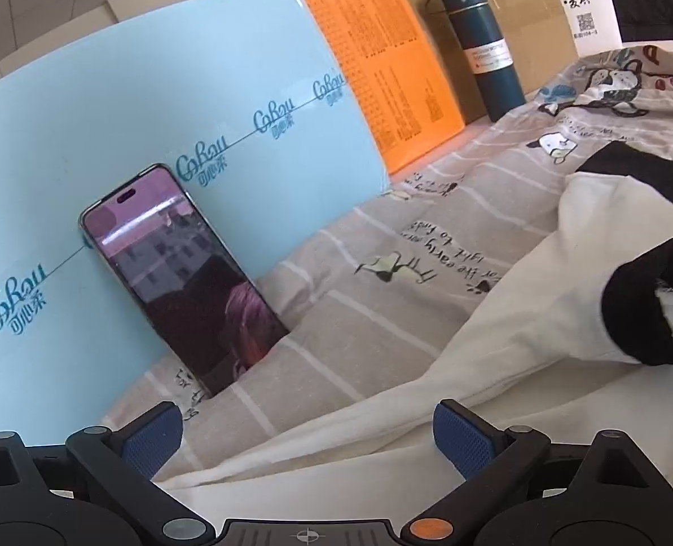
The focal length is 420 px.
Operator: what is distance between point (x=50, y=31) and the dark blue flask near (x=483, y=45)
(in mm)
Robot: Measured point to point, point (x=50, y=31) and the dark blue flask near (x=483, y=45) are 4194 millimetres apart.
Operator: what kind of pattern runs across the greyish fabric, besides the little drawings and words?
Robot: white stripes
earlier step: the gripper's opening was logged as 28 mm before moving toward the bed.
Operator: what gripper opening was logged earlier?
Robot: the gripper opening was logged as 28 mm.
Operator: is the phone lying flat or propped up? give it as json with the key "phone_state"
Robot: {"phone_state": "propped up"}
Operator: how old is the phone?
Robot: can't tell from the photo
